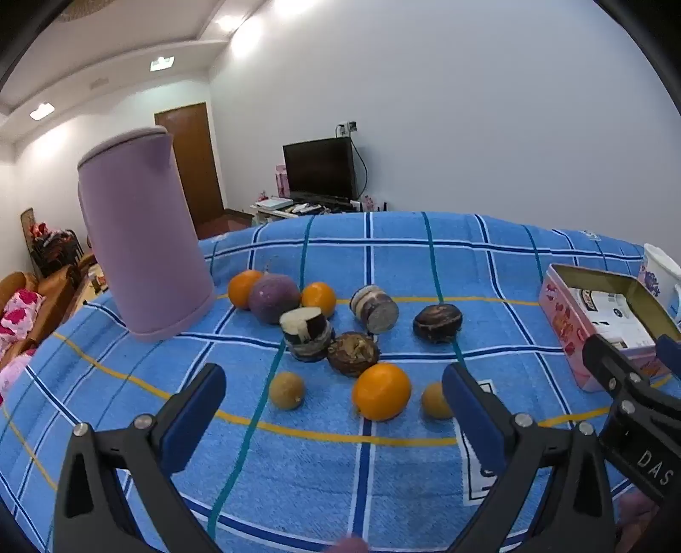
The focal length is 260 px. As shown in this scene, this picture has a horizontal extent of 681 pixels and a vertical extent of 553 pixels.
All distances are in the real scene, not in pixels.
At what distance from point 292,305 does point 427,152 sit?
1396 millimetres

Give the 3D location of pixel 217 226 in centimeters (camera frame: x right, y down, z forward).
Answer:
(-178.1, -100.0, 364.2)

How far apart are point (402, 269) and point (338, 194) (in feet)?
5.275

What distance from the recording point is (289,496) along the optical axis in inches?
4.57

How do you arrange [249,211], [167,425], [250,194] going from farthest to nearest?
[249,211]
[250,194]
[167,425]

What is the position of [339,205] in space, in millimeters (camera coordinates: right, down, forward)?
(46, -590, 1723)

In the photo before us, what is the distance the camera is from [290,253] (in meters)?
0.327

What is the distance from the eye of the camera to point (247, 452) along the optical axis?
0.464 feet

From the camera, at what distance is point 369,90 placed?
129.5 cm

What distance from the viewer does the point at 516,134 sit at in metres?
0.824

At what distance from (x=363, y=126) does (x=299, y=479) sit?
5.996 ft

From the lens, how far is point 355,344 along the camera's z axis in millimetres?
197

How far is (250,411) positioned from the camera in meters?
0.171

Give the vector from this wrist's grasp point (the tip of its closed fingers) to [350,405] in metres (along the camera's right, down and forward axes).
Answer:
(0.013, 0.046, 0.042)

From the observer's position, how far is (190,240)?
10.64 inches

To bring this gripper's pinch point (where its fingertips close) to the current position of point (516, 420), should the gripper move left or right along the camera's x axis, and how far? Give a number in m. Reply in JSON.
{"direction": "right", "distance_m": 0.058}

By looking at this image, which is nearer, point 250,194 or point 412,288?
point 412,288

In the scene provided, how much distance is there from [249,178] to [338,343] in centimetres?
338.6

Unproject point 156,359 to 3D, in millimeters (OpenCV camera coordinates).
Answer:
(-186, 72, 222)

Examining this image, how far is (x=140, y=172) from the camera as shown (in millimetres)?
182

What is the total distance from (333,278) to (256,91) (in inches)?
117.34

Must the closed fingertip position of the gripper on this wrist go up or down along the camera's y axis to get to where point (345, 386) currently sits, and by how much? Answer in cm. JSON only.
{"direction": "down", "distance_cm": 3.8}

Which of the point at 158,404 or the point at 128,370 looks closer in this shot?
the point at 158,404

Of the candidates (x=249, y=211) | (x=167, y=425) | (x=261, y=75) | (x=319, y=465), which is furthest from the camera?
(x=249, y=211)

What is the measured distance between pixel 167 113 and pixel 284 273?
449.7 cm

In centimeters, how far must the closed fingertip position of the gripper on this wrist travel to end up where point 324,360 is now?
8.9

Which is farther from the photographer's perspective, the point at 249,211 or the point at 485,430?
the point at 249,211
